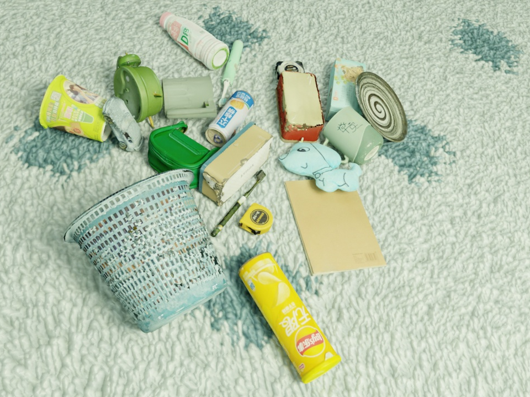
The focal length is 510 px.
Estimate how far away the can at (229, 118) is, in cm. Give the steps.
Opposite edges: (249, 93), (211, 144)
Real size ~ 13.5 cm
Size in pixels = sqrt((249 - 211)**2 + (144 - 93)**2) = 64 px
Depth = focal length * real size / size in pixels = 510 * 13.5 / 64 = 107.6 cm
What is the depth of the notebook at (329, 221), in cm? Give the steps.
Opposite edges: (312, 179), (341, 271)
Real size ~ 18.8 cm
Size in pixels = sqrt((341 - 312)**2 + (271 - 179)**2) = 96 px
Depth = focal length * real size / size in pixels = 510 * 18.8 / 96 = 99.9 cm
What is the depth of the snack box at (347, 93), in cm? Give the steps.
Opposite edges: (337, 58), (332, 116)
Real size ~ 13.7 cm
Size in pixels = sqrt((337 - 332)**2 + (116 - 58)**2) = 58 px
Depth = focal length * real size / size in pixels = 510 * 13.7 / 58 = 120.5 cm
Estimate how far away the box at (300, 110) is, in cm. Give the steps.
Opposite edges: (300, 72), (306, 141)
Real size ~ 15.4 cm
Size in pixels = sqrt((306 - 300)**2 + (141 - 72)**2) = 69 px
Depth = focal length * real size / size in pixels = 510 * 15.4 / 69 = 113.8 cm
